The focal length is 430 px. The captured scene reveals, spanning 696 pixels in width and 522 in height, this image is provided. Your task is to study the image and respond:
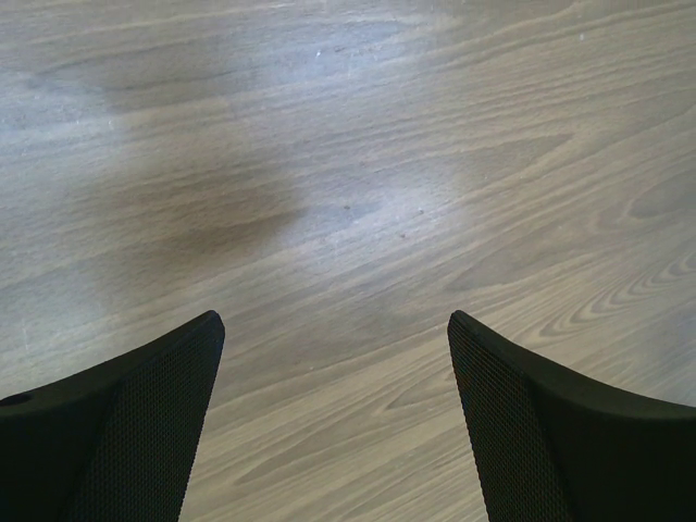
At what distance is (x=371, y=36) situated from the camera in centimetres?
19.2

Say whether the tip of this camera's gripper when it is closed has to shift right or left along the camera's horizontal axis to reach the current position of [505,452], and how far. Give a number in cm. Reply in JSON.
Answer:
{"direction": "right", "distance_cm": 4.1}

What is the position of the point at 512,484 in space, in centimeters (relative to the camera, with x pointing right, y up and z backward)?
(3.5, -4.7, -9.1)

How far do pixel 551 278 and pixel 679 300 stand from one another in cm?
16.6

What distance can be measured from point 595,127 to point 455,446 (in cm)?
23.5

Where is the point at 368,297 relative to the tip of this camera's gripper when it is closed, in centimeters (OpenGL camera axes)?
(1.6, 0.1, -8.7)

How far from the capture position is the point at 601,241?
30.0 centimetres

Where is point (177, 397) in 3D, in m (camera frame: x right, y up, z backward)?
(-0.045, -0.034, -0.111)

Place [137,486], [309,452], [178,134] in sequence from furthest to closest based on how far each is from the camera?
[309,452] → [178,134] → [137,486]

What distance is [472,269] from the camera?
0.854 ft

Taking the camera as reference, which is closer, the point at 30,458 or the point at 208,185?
the point at 30,458

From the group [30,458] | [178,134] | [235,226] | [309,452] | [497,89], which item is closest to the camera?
[30,458]

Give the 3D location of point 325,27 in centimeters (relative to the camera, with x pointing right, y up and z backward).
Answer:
(-1.1, 10.3, -18.3)

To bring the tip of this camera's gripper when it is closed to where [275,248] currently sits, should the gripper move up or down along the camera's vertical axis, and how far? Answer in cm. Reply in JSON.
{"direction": "up", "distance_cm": 2.7}

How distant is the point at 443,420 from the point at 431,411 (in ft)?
0.050

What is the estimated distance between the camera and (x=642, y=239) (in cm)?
31.7

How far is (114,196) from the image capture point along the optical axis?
172mm

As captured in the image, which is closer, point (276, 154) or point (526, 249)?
point (276, 154)

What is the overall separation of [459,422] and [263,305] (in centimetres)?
17.5

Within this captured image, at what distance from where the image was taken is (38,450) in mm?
63

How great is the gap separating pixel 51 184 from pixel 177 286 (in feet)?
0.207

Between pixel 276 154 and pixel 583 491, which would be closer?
pixel 583 491

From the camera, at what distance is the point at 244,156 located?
0.187 metres

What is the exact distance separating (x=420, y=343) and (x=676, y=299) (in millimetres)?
260

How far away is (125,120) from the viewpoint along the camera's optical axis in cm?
16.5

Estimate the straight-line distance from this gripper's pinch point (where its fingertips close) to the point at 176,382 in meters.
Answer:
0.056

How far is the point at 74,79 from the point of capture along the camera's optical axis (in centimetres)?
15.5
